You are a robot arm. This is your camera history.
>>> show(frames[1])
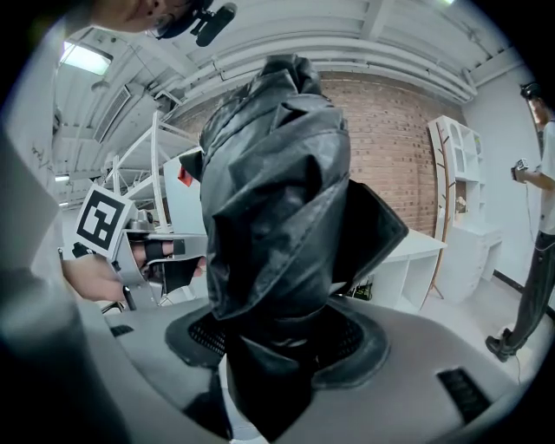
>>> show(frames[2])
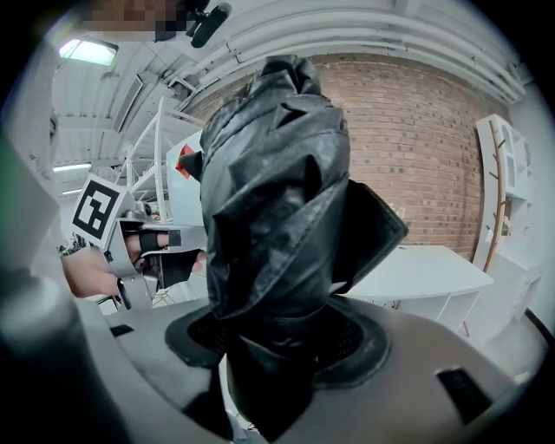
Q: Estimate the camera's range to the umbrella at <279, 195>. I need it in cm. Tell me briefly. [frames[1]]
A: Its depth is about 6 cm.
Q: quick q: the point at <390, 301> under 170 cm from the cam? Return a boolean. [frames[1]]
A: True
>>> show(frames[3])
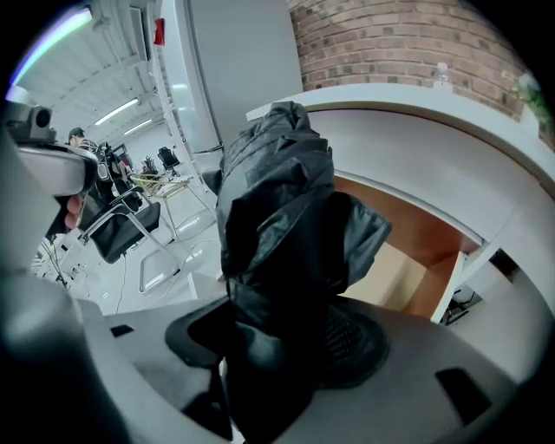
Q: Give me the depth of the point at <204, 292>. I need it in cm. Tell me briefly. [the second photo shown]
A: Maybe 77 cm.
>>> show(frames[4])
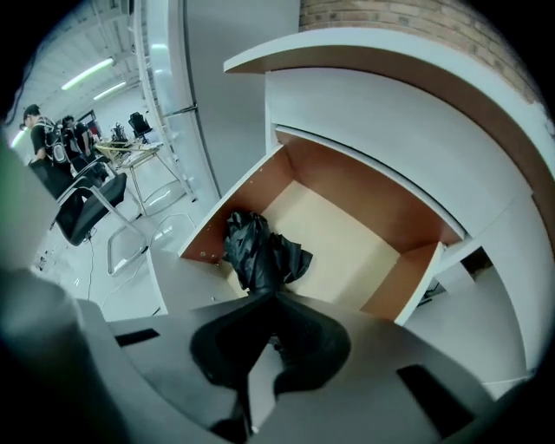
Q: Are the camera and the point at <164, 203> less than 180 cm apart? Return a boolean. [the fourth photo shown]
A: True
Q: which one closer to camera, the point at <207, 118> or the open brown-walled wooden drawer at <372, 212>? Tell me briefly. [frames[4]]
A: The open brown-walled wooden drawer at <372, 212> is nearer.
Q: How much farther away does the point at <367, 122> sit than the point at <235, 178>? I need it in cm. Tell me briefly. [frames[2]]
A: The point at <367, 122> is farther by 66 cm.
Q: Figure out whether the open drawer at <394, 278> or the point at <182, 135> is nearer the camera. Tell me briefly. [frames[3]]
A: The open drawer at <394, 278> is closer.
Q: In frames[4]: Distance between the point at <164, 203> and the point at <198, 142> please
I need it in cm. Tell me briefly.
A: Straight line: 92 cm.
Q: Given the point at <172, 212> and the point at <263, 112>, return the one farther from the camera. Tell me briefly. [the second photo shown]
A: Probably the point at <172, 212>.
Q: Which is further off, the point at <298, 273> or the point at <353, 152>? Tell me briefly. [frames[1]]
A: The point at <353, 152> is deeper.
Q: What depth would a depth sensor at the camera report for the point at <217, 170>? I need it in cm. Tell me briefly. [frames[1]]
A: About 7 cm.
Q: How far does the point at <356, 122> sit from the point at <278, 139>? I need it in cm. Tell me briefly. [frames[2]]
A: 116 cm or so.
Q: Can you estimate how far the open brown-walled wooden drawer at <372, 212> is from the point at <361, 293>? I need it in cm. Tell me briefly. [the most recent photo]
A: Close to 14 cm.
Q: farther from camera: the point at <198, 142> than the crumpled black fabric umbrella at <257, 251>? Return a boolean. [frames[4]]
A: True
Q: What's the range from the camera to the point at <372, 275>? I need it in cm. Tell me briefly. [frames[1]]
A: About 113 cm from the camera.
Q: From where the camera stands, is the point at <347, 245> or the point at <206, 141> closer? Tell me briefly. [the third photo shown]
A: The point at <347, 245> is the nearer one.
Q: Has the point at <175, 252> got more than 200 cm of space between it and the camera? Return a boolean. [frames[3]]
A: False
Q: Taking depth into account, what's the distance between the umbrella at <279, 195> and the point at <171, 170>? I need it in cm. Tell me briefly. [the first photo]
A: Approximately 104 cm.
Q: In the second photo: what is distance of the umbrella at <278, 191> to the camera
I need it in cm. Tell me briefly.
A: That's 6 cm.
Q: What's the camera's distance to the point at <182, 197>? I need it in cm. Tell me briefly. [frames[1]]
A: Estimated at 75 cm.
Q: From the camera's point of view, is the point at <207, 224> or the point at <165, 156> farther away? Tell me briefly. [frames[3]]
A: The farther one is the point at <165, 156>.
